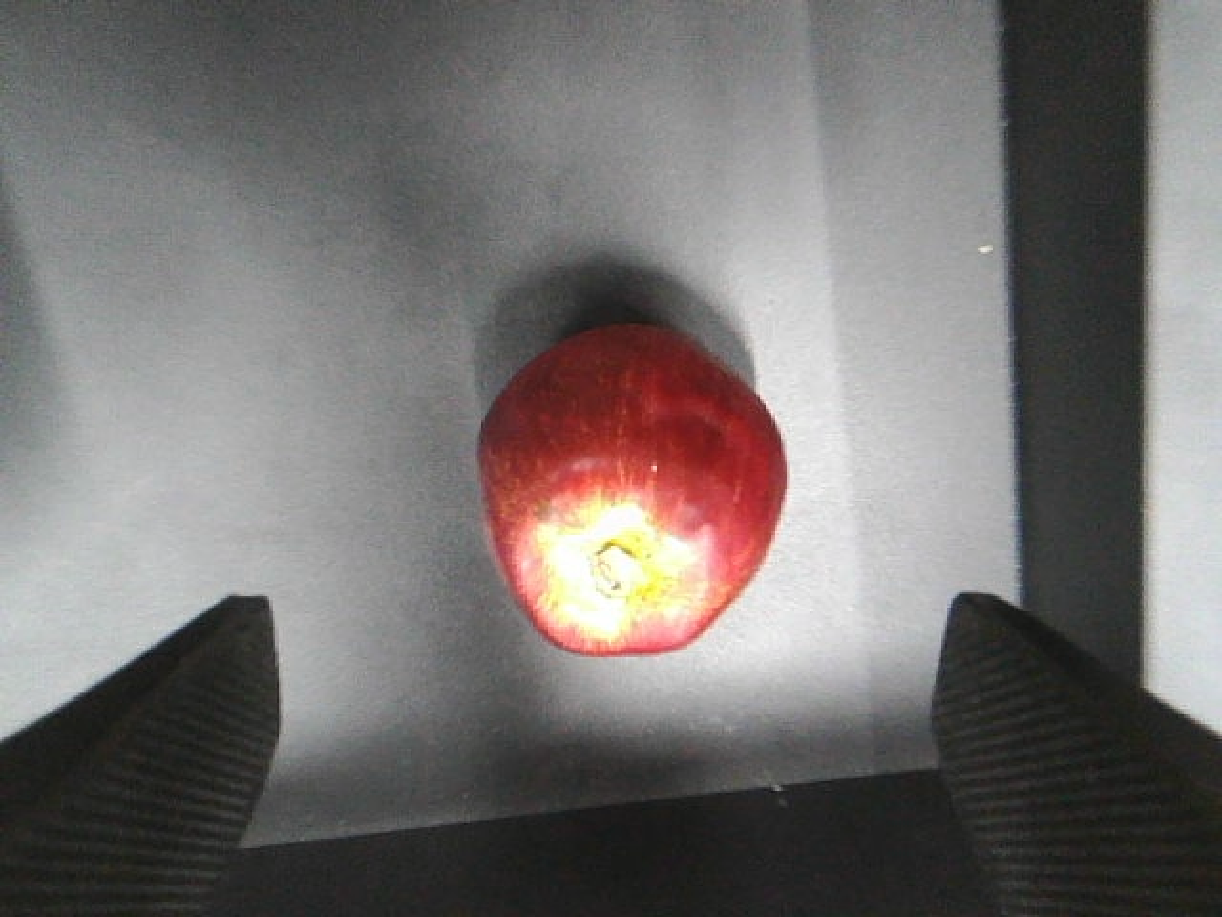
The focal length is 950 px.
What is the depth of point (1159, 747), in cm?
8.3
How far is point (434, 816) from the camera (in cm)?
31.2
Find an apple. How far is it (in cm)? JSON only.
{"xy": [634, 459], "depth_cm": 19.2}
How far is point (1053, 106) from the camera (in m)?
0.231
